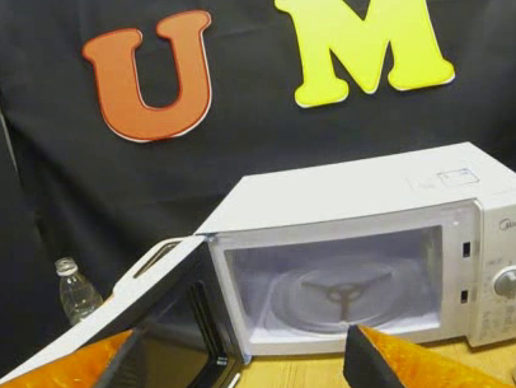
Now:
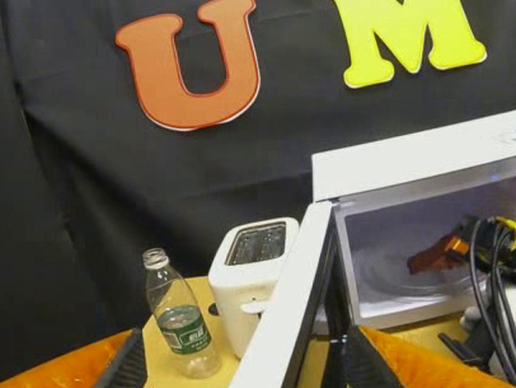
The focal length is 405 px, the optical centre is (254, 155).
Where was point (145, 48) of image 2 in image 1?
[108, 62]
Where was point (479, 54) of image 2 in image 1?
[446, 74]
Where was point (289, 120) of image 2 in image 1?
[243, 135]
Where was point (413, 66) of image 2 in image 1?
[370, 87]
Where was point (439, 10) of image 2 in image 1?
[404, 26]
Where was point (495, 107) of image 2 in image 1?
[458, 134]
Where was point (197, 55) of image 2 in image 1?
[154, 70]
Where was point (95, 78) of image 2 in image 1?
[65, 88]
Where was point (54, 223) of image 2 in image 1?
[26, 219]
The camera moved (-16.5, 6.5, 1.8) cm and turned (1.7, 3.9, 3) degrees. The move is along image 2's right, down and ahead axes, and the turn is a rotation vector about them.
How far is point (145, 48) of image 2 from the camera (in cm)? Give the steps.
Match in image 1: (108, 62)
Lens distortion: too large to triangulate
Estimated depth ≈ 81.4 cm
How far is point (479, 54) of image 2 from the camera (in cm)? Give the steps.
Match in image 1: (446, 74)
Lens distortion: too large to triangulate
Estimated depth ≈ 79.0 cm
